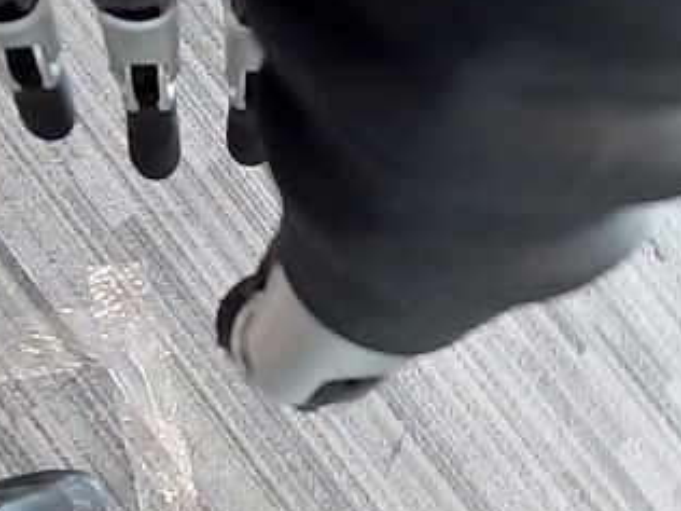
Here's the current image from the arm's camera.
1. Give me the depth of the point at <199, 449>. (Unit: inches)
23.2in
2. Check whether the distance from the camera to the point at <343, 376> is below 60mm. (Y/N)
N
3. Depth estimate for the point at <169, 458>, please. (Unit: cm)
57.9cm
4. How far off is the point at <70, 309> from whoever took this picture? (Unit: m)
0.566m
